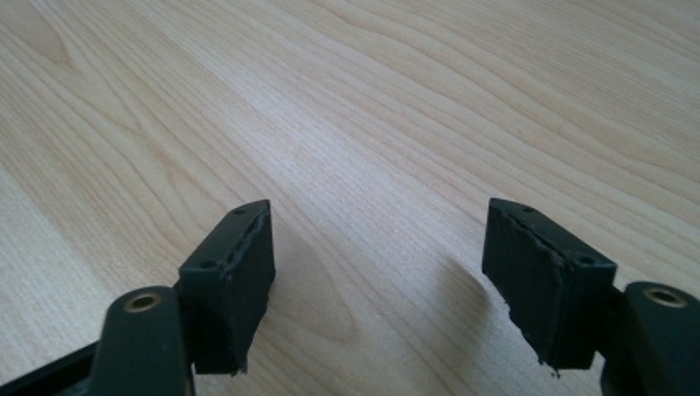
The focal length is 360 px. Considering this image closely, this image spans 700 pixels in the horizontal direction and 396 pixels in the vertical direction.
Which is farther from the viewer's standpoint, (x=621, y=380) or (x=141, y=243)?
(x=141, y=243)

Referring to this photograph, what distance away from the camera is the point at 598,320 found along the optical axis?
6.5 centimetres

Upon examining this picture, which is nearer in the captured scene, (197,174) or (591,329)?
(591,329)

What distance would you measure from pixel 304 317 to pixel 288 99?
0.283ft

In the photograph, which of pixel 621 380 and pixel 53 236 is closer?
pixel 621 380

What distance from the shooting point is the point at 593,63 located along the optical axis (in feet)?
0.57

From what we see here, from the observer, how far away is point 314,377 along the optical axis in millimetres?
94

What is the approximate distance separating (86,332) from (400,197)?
0.10m

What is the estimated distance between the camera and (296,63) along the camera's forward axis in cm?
15.7

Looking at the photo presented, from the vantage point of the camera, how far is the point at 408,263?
112 mm

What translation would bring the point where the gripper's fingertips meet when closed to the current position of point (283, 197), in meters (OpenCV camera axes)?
(-0.031, -0.007, 0.009)

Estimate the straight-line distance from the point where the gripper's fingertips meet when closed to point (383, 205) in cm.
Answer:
1.1

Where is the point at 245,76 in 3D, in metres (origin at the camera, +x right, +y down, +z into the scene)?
(-0.044, -0.051, 0.150)

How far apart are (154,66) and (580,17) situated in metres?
0.21

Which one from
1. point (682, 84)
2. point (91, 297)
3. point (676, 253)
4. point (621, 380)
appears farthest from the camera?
point (682, 84)

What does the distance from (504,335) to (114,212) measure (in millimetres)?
125

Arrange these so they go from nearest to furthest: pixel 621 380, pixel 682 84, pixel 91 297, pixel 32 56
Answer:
pixel 621 380, pixel 91 297, pixel 32 56, pixel 682 84

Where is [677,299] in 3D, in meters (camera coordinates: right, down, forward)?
(0.056, 0.017, 0.060)

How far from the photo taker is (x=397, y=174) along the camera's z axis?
13.0 cm

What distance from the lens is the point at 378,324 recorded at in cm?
10.2

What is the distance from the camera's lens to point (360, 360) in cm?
9.7

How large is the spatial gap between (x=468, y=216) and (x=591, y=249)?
5.7 cm

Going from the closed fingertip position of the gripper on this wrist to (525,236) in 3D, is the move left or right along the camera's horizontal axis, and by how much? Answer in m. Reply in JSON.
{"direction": "right", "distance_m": 0.028}

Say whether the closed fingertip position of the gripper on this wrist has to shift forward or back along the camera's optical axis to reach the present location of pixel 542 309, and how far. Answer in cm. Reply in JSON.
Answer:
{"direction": "back", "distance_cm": 4.2}

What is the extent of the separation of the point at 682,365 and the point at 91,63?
197mm

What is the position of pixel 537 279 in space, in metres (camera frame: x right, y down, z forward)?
(0.038, 0.016, 0.071)

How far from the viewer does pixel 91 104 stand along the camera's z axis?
13.6 centimetres
